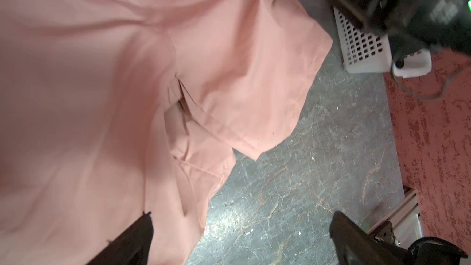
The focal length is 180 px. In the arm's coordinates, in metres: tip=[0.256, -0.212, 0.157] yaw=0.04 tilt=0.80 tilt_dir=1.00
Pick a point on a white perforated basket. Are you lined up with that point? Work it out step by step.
White perforated basket: at (365, 49)
Going straight down, the gripper lands at: (181, 185)
Offset right in the image ≈ 0.362 m
Offset up in the image ≈ 0.236 m
Image right, in the arm's axes = (cos(yaw), sin(yaw)) = (cos(0.04), sin(0.04)) = (0.999, 0.040)
Image up, in the arm's axes = (-sin(yaw), cos(yaw)) = (-0.040, 0.999)
Move = offset right × image right + offset up × image up = 0.362 × (0.999, 0.040) + 0.236 × (-0.040, 0.999) = (0.352, 0.250) m
Goal = tip + move = (0.256, -0.212) + (0.352, 0.250) = (0.608, 0.038) m
Distance to move = √(0.352² + 0.250²) = 0.432 m
Lined up (within 0.02 m)? 0.432 ≥ 0.02, so no
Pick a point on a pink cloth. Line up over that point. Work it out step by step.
Pink cloth: at (155, 63)
Going straight down, the gripper lands at: (181, 185)
Offset right in the image ≈ -0.035 m
Offset up in the image ≈ 0.125 m
Image right, in the arm's axes = (cos(yaw), sin(yaw)) = (cos(0.04), sin(0.04)) = (0.999, 0.040)
Image up, in the arm's axes = (-sin(yaw), cos(yaw)) = (-0.040, 0.999)
Move = offset right × image right + offset up × image up = -0.035 × (0.999, 0.040) + 0.125 × (-0.040, 0.999) = (-0.040, 0.123) m
Goal = tip + move = (0.256, -0.212) + (-0.040, 0.123) = (0.216, -0.089) m
Distance to move = √((-0.040)² + 0.123²) = 0.129 m
Lined up already (within 0.02 m)? 0.129 ≥ 0.02, so no
